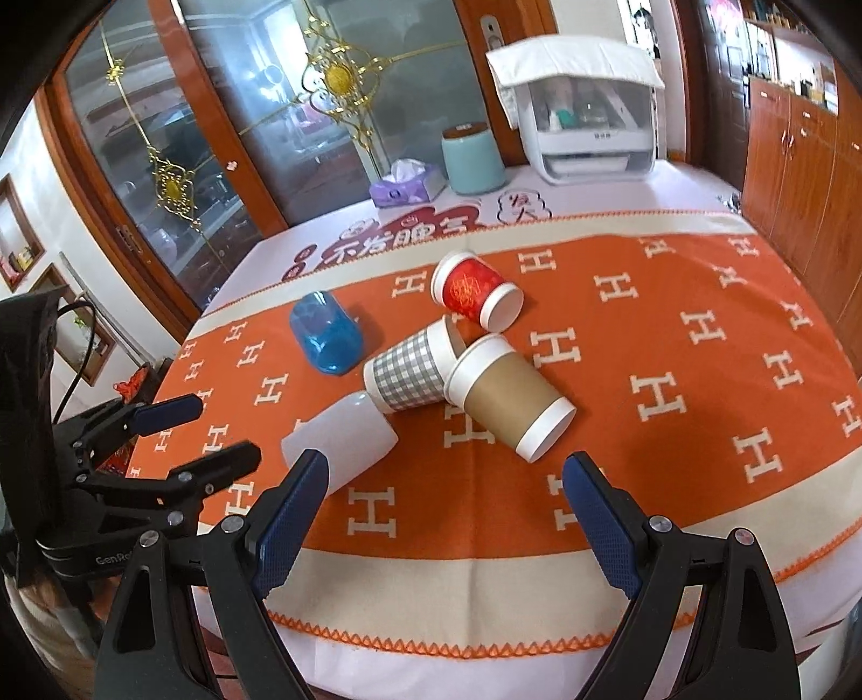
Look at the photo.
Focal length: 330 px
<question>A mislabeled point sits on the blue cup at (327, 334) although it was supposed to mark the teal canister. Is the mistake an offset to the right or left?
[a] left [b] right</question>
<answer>a</answer>
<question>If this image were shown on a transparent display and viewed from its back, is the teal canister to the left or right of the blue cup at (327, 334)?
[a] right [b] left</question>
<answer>b</answer>
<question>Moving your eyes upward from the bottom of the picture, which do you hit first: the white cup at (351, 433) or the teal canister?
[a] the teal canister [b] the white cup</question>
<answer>b</answer>
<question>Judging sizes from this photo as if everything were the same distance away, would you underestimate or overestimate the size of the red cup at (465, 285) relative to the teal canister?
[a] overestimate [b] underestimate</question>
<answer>a</answer>
